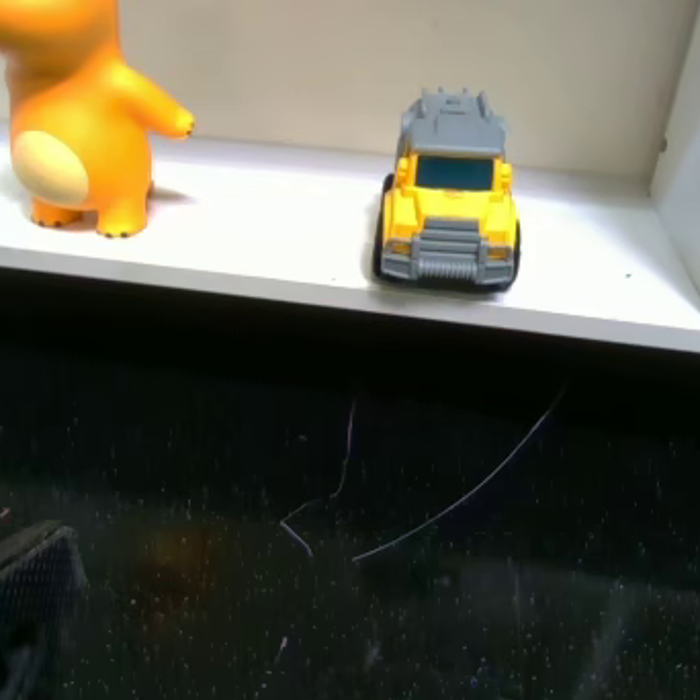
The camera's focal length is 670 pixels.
If something were placed exactly halfway between the yellow truck and the orange toy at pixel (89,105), would it appear to the right of the yellow truck?
no
With y measured downward from the top of the image, whose center has the higher y number, the yellow truck or the orange toy?
the yellow truck
Scanning the image from right to left, is the yellow truck passed before the orange toy?
yes
If a gradient fades the image to black at its bottom edge, which of the yellow truck or the orange toy would be dimmed more?
the yellow truck
